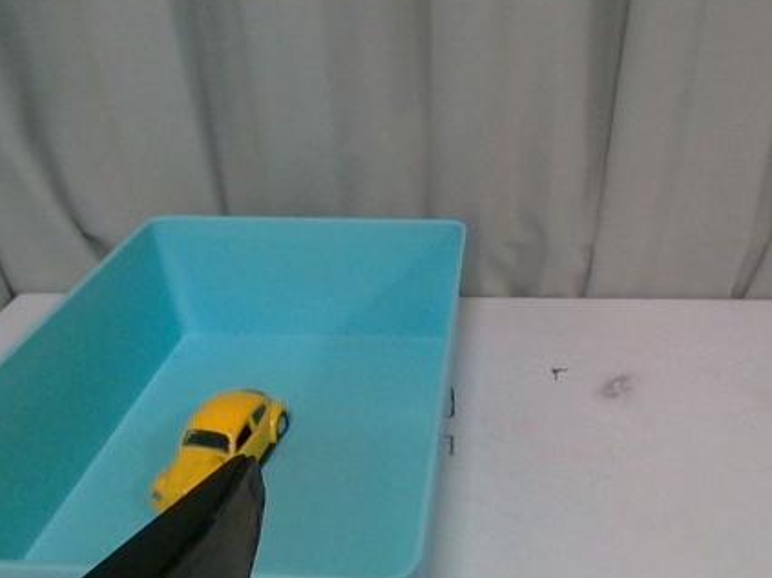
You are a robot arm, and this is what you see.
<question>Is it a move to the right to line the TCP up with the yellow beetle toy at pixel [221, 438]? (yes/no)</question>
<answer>No</answer>
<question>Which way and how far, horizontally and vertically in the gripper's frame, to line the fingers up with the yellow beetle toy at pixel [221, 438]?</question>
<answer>Left by 152 millimetres and down by 196 millimetres</answer>
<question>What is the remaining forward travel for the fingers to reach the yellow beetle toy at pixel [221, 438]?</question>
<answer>237 millimetres</answer>
